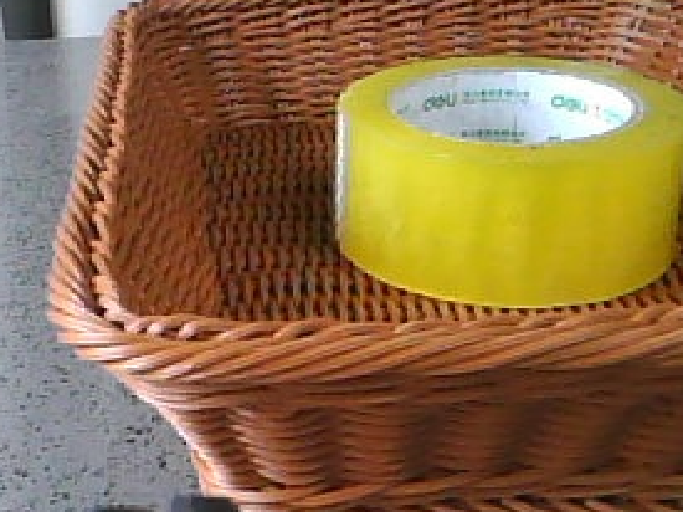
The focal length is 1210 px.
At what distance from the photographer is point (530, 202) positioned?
1.215ft

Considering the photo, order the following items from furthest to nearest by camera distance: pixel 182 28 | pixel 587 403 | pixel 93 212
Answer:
1. pixel 182 28
2. pixel 93 212
3. pixel 587 403

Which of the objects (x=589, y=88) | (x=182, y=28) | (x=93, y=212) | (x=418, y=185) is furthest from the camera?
(x=182, y=28)

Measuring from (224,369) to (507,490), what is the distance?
0.280 ft

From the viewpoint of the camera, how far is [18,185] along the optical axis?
0.518 m

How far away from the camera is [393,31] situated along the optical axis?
54.7 centimetres

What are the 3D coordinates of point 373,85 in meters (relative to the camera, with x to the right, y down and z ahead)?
(0.011, -0.060, 0.432)

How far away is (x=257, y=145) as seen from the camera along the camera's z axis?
0.528 meters

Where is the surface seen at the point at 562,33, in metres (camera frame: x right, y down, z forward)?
(0.096, -0.098, 0.557)

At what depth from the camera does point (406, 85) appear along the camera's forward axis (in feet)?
1.417

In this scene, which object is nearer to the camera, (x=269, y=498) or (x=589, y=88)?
(x=269, y=498)

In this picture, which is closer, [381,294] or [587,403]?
[587,403]

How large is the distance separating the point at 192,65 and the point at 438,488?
0.293 meters

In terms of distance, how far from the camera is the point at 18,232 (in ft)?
1.549

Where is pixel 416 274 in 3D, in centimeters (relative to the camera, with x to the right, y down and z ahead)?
(2.4, 0.6, 39.6)

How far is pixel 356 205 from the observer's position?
1.334 feet

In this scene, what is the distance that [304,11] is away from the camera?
54.2 centimetres

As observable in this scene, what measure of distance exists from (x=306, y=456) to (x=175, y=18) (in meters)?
0.300

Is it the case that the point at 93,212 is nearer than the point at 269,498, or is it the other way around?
the point at 269,498

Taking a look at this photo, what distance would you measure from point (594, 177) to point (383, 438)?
5.15 inches

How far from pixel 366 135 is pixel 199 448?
0.475 feet

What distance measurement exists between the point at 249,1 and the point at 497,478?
304mm

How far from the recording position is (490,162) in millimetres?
369
